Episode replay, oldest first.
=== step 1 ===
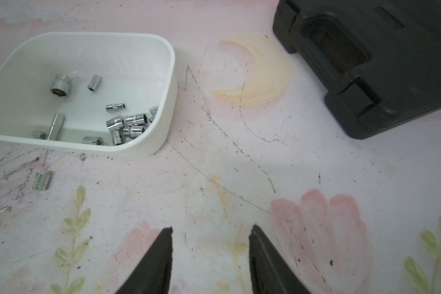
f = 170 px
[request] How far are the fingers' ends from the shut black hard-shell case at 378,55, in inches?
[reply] about 10.6 inches
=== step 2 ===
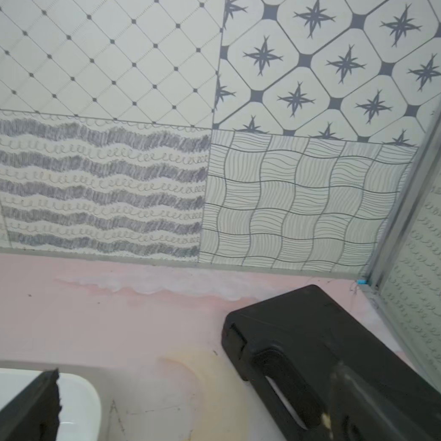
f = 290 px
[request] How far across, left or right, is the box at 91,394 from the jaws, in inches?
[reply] 4.2 inches to the left
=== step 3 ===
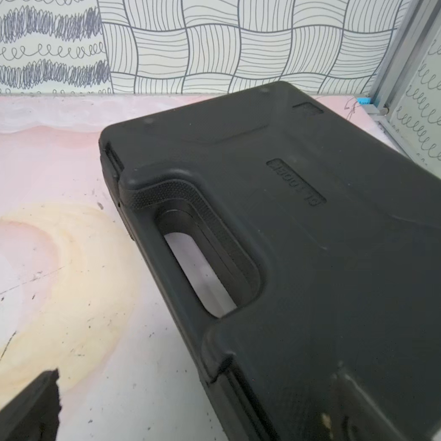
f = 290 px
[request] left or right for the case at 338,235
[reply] right
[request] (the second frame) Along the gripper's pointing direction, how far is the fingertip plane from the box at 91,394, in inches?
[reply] about 5.3 inches
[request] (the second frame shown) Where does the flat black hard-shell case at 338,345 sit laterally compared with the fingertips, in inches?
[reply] 7.9 inches to the right
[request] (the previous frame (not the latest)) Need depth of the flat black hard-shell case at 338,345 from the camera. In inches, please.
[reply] about 15.3 inches
